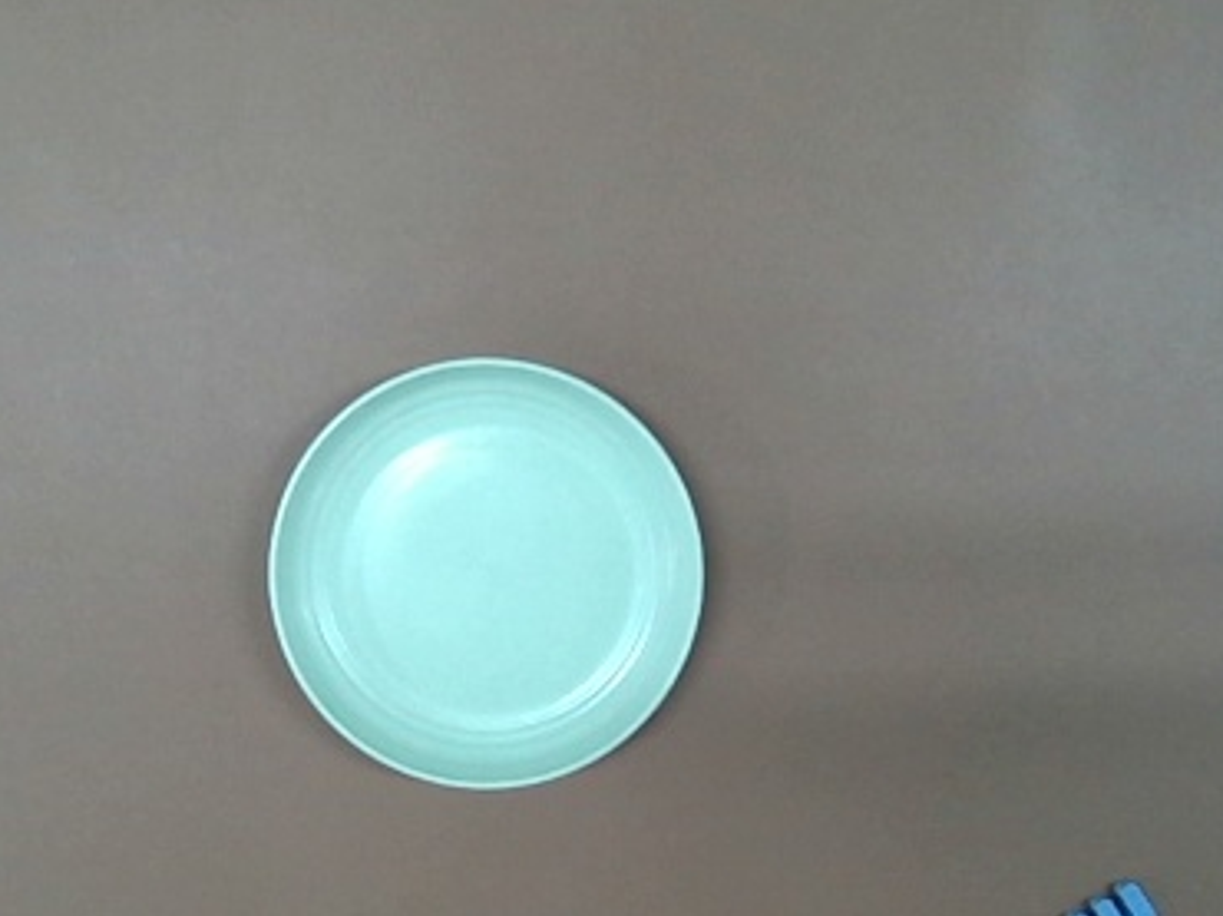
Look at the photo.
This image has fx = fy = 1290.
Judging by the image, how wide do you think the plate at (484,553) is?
199mm.
